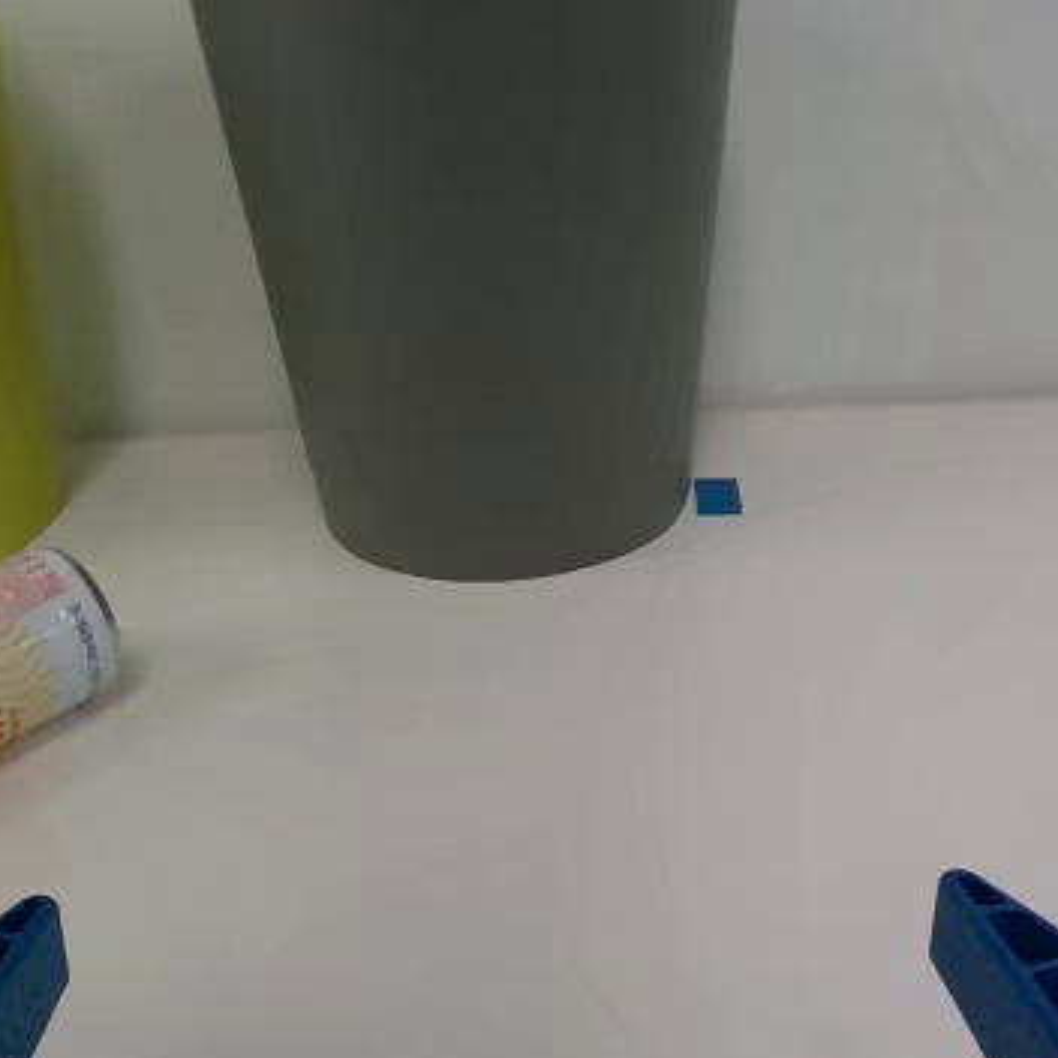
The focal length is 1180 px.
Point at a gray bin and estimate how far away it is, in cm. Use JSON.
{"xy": [482, 202], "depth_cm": 37.2}
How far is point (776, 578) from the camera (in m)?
0.438
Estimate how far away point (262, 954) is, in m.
0.287
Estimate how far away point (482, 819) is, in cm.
32.7
